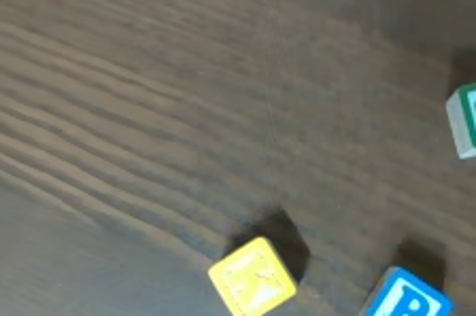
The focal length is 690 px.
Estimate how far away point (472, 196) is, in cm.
33.9
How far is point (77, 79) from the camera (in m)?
0.36
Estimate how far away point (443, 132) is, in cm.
34.3
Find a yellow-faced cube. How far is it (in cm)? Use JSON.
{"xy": [253, 281], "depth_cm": 31.1}
